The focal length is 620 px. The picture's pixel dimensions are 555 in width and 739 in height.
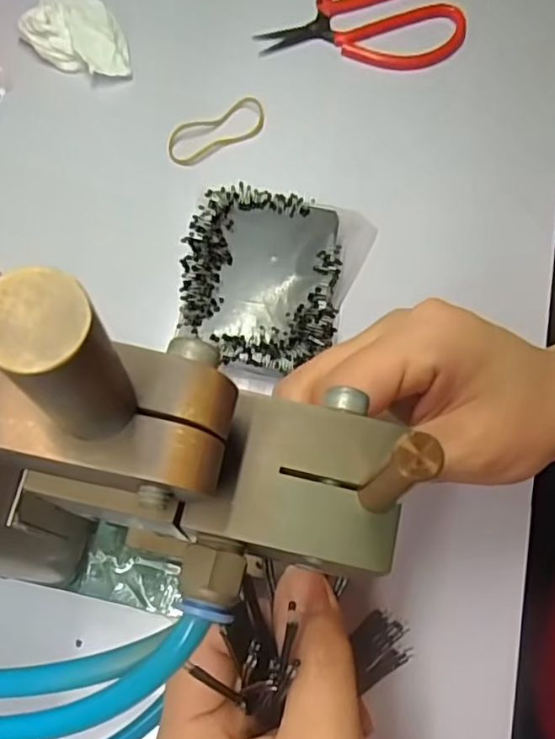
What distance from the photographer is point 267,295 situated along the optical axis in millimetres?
288

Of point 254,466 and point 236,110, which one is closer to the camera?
point 254,466

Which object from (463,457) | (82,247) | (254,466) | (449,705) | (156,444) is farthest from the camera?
(82,247)

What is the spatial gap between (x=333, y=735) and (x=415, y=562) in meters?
0.123

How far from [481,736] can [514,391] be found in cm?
15.1

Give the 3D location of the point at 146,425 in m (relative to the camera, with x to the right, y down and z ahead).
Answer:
(-0.021, 0.009, 0.100)

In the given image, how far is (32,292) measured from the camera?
2.90 inches

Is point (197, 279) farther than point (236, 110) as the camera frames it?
No

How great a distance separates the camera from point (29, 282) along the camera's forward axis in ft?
0.243

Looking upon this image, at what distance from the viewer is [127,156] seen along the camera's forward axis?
370 mm

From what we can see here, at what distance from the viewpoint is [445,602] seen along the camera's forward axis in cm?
26.3

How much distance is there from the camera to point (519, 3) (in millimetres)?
529

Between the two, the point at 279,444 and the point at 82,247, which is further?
the point at 82,247

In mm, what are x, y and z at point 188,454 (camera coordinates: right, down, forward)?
(-15, 14, 99)

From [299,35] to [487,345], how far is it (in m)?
0.253

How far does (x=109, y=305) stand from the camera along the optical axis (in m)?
0.397

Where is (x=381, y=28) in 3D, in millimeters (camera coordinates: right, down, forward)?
(59, -193, 375)

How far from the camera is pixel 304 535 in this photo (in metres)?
0.114

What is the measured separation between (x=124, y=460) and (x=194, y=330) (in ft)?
0.617

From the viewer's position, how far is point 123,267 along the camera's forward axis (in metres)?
0.394

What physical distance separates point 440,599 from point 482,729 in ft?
0.176

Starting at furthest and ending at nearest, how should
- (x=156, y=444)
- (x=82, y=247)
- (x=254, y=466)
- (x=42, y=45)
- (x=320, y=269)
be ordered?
(x=82, y=247), (x=42, y=45), (x=320, y=269), (x=254, y=466), (x=156, y=444)
